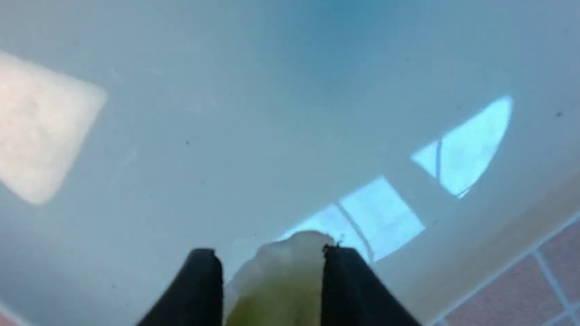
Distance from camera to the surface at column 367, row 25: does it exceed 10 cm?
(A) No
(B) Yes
B
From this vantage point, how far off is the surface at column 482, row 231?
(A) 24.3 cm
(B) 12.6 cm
A
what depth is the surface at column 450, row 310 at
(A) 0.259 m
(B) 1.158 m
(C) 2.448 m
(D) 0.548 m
A
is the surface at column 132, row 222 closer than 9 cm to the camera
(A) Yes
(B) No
B
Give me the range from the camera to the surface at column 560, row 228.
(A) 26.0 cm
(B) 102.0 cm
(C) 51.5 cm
A
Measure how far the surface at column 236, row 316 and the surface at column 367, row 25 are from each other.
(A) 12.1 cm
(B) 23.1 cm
A
